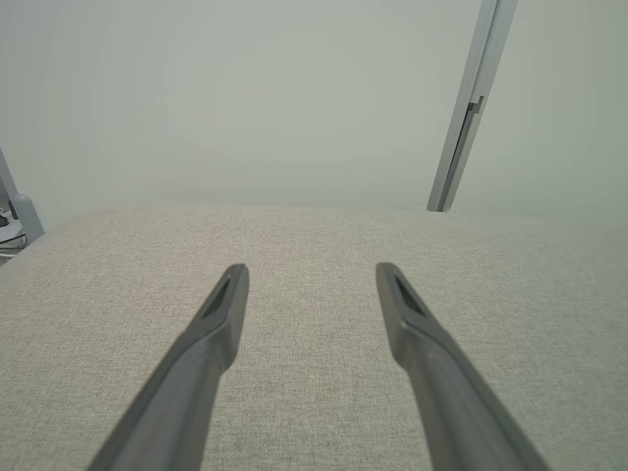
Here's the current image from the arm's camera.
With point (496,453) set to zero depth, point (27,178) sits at 67.8 cm.
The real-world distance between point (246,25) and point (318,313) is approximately 58.0 cm.
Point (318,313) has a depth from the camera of 26.5 cm.
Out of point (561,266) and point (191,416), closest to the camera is point (191,416).
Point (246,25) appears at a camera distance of 60.1 cm.
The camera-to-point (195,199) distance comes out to 76.7 cm.
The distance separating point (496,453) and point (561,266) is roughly 39.2 cm.
